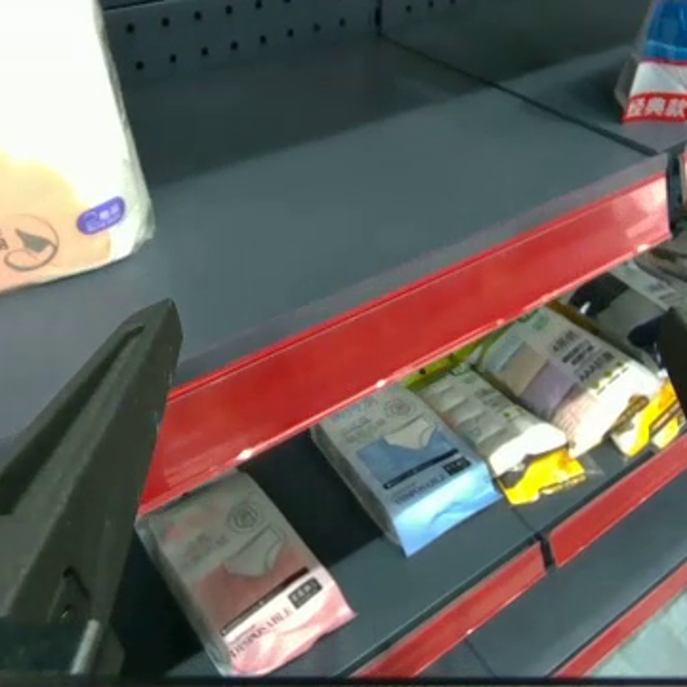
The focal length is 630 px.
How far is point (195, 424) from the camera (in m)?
0.254
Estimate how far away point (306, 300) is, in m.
0.272
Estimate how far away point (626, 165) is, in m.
0.361
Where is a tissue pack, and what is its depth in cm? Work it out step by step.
Location: (418, 478)
Opposite edges: (359, 498), (449, 430)
Apparent span = sqrt((449 - 359)^2 + (498 - 430)^2) = 113 px
Actual span: about 12.4 cm
Depth = focal length * actual span / apparent span = 630 * 12.4 / 113 = 69.1 cm
